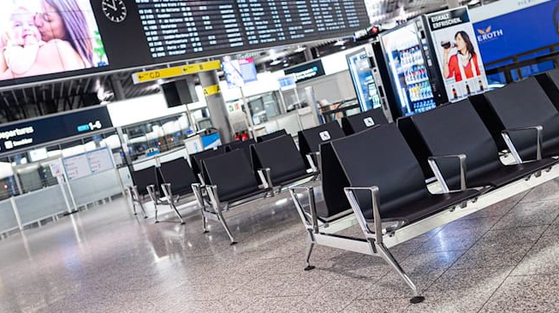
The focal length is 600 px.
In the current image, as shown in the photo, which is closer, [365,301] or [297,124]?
[365,301]

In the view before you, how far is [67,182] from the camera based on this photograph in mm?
19428

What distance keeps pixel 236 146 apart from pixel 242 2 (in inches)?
85.1

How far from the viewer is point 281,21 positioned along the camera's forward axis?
30.7 ft

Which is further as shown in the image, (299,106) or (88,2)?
(299,106)

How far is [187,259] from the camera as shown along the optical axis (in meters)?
5.88

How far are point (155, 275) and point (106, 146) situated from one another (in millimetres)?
16477

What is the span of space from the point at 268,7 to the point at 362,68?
3.91 metres

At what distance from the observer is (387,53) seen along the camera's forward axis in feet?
35.4

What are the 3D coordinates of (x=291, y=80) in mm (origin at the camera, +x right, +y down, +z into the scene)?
(505, -3127, 24549)

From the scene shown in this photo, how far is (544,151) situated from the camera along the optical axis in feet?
13.4

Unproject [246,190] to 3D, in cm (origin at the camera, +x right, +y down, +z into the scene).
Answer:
(-37, 38, 686)

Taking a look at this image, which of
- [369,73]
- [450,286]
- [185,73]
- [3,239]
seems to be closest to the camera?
[450,286]

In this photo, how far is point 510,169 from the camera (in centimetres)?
372

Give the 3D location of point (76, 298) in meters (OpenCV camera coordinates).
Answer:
(-1.81, 1.27, 5.53)

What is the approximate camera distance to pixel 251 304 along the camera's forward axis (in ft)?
12.5

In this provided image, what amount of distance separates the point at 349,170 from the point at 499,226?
3.98ft

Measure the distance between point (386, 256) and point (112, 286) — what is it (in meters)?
3.24

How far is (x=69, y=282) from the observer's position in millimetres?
6399

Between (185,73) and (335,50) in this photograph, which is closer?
(185,73)

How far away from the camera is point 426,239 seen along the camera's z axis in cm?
425

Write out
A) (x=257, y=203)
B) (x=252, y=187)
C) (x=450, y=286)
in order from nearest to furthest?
(x=450, y=286) < (x=252, y=187) < (x=257, y=203)

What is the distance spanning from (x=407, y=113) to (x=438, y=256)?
7390 millimetres
